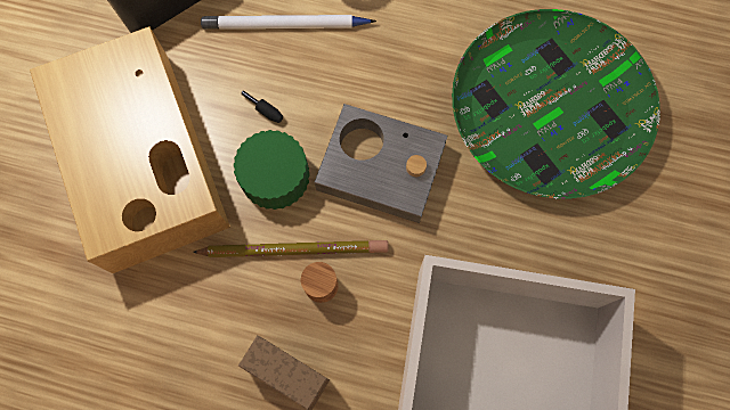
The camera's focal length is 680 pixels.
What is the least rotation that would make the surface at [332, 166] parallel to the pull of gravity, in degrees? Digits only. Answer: 90
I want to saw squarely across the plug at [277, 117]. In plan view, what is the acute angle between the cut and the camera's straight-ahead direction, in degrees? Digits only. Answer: 37
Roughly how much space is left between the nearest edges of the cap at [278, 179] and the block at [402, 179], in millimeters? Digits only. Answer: 7
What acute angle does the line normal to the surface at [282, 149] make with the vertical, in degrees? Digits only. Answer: 0
